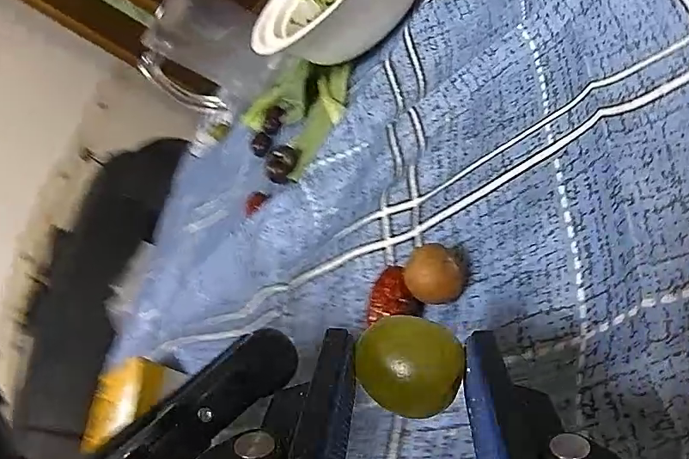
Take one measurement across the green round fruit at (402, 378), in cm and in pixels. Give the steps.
Actual span ≈ 2.3 cm
Edge pixels: (388, 410), (428, 320)
Span in the image = sqrt((428 - 388)^2 + (410 - 320)^2) = 98 px
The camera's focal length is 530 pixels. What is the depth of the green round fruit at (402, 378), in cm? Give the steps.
Distance = focal length * actual span / span in the image = 530 * 2.3 / 98 = 12.4 cm
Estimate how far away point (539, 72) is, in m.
0.213
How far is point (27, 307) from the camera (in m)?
1.177
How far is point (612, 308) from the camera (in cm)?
13.6
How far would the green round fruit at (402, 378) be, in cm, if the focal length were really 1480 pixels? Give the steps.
Distance = focal length * actual span / span in the image = 1480 * 2.3 / 98 = 34.7 cm
